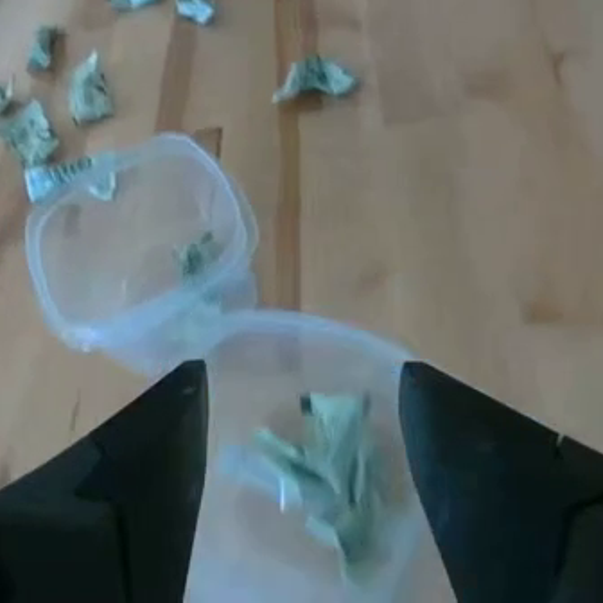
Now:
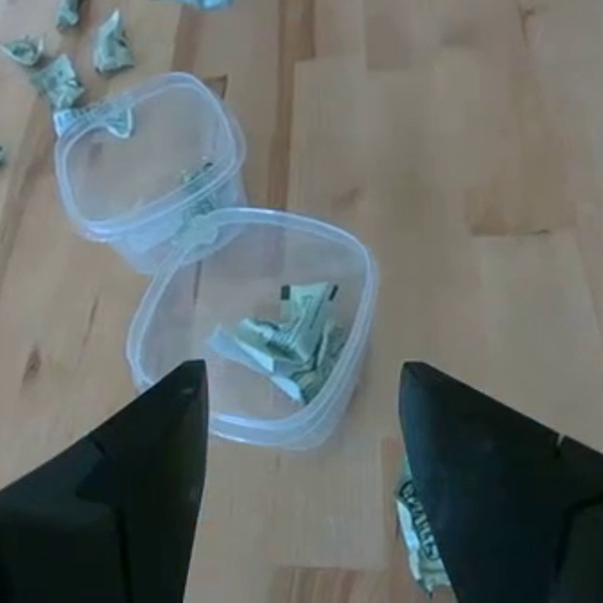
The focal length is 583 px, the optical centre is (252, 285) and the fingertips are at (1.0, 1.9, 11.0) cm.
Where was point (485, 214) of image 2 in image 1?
[537, 301]
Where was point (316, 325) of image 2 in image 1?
[349, 450]
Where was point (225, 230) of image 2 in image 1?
[231, 335]
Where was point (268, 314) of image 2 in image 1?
[288, 430]
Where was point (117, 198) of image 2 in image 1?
[99, 277]
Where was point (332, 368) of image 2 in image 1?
[373, 503]
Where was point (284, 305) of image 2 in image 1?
[307, 420]
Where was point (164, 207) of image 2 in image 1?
[158, 308]
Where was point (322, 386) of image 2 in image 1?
[366, 533]
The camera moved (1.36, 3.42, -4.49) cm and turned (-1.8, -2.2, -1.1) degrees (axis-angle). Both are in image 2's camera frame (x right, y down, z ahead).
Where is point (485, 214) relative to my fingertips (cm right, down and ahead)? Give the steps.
Same point in image 1: (537, 301)
Lens distortion: small
Without the rotation = (537, 301) rotated by (1.8, 2.2, 1.1) degrees = (565, 289)
Shift in x = 565 − 485 = 80 px
Pixels from centre = 565 − 252 = 313 px
Depth = (focal length × move right − pixels from centre × move ahead) / shift = (583 × 1.36 − 313 × (-4.49)) / 80 = (792.88 − (-1405.37)) / 80 = 2198.25 / 80 = 27.5 cm
Right of the camera = (x − centre x) × depth / focal length = (485 − 252) × 27.5 / 583 = 11.0 cm
Down from the camera = (y − centre y) × depth / focal length = (214 − 285) × 27.5 / 583 = -3.3 cm
From the fingertips = (right, down, depth) − fingertips = (11.0, -3.3, 27.5) − (1.0, 1.9, 11.0) = (10.0, -5.2, 16.5) cm
Is that point where the fingertips would close? no
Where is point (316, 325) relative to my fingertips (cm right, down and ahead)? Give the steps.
Same point in image 1: (349, 450)
Lens distortion: small
Without the rotation = (349, 450) rotated by (1.8, 2.2, 1.1) degrees = (368, 434)
Shift in y = 434 − 325 = 109 px
Pixels from centre = 434 − 285 = 149 px
Depth = (focal length × move down − pixels from centre × move ahead) / shift = (583 × 3.42 − 149 × (-4.49)) / 109 = (1993.86 − (-669.01)) / 109 = 2662.87 / 109 = 24.4 cm
Right of the camera = (x − centre x) × depth / focal length = (316 − 252) × 24.4 / 583 = 2.7 cm
Down from the camera = (y − centre y) × depth / focal length = (325 − 285) × 24.4 / 583 = 1.7 cm
From the fingertips = (right, down, depth) − fingertips = (2.7, 1.7, 24.4) − (1.0, 1.9, 11.0) = (1.7, -0.2, 13.4) cm
Is that point where the fingertips would close? no
